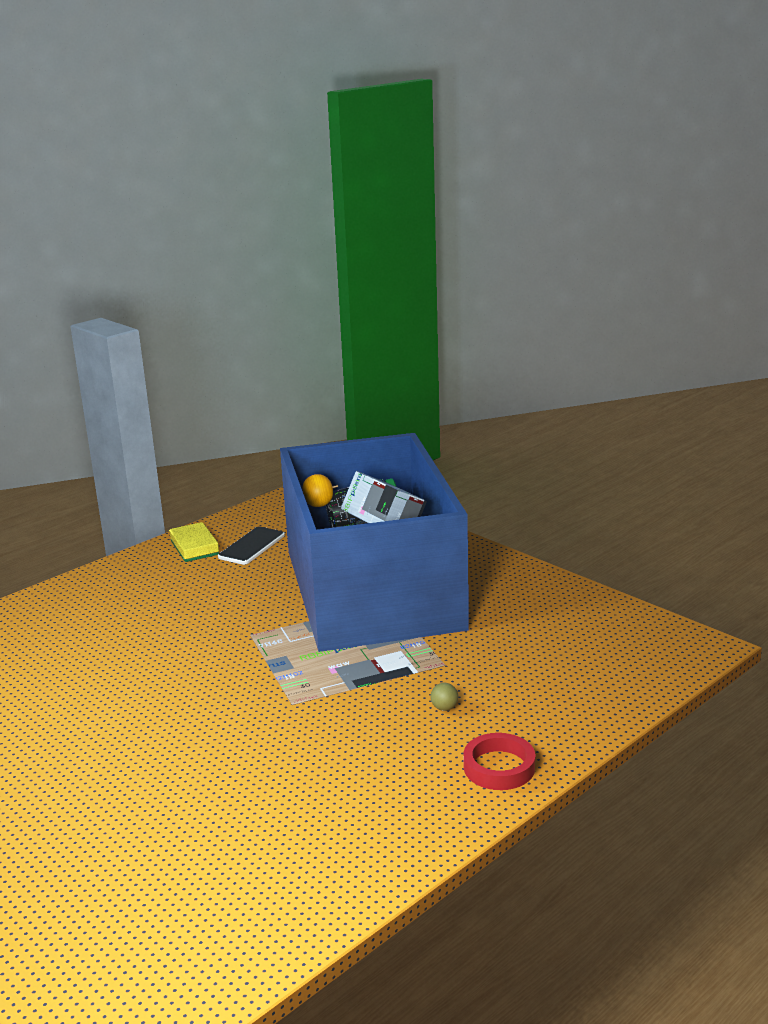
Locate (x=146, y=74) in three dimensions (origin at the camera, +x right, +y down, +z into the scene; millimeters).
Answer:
(-817, -1505, 4109)

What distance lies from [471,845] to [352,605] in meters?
0.532

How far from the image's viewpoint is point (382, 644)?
2011mm

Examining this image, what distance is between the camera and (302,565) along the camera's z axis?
208.8cm

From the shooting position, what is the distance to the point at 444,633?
203.3 centimetres

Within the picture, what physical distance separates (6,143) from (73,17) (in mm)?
474

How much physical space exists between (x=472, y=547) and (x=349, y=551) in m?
0.455

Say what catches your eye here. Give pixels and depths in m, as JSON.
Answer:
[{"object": "phone", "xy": [251, 545], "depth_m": 2.352}]

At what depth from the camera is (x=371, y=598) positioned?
1.976 meters

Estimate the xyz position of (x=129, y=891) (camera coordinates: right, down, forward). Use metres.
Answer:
(-0.320, 0.477, 1.501)

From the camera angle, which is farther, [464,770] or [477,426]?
[477,426]

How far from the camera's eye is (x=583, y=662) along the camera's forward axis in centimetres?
193.7

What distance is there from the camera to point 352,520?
7.200ft

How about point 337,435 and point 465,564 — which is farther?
point 337,435

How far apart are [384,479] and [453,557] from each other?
370 mm

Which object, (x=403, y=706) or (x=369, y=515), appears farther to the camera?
(x=369, y=515)

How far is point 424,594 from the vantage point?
6.540ft

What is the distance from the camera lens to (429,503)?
217.2 cm
